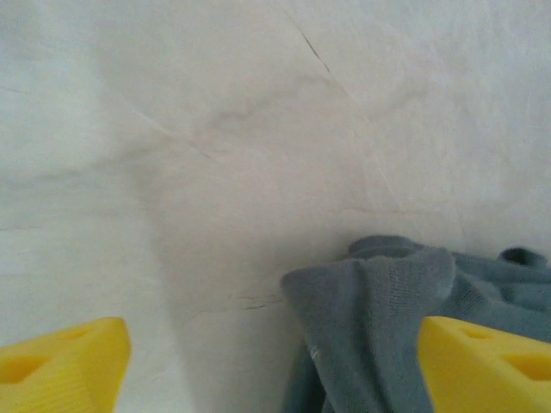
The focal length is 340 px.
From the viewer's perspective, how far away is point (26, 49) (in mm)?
106

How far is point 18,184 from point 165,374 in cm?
8.5

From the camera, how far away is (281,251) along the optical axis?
0.477 ft

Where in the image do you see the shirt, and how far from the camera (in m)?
(386, 318), 0.116 m

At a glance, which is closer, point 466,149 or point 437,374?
point 437,374

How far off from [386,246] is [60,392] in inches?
4.98

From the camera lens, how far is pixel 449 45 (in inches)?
7.07

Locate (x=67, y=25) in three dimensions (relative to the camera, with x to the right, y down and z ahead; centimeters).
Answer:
(-6.7, -6.0, 11.1)

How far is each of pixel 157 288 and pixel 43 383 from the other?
6.5cm

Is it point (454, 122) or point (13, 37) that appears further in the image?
point (454, 122)

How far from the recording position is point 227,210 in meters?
0.135

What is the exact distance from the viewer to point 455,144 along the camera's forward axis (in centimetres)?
18.4

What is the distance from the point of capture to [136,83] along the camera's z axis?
0.393 ft

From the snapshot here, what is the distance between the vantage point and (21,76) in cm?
10.6

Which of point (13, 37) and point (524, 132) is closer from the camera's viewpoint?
point (13, 37)

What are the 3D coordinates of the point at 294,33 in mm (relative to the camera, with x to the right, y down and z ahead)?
(10, -74, 143)

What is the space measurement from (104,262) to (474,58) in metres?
0.213

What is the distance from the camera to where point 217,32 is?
13.0cm
